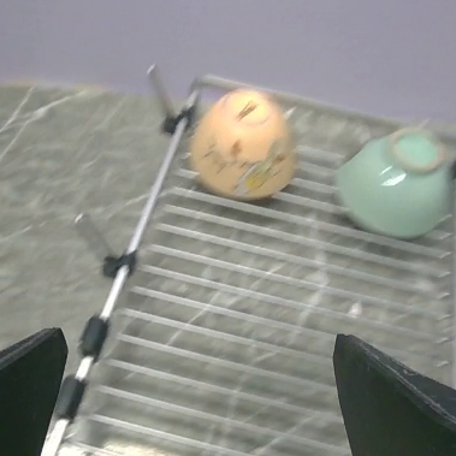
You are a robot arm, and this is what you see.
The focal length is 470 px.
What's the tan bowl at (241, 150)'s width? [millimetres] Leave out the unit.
100
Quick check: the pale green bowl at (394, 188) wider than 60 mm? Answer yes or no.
Yes.
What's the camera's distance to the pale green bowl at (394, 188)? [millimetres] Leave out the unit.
443
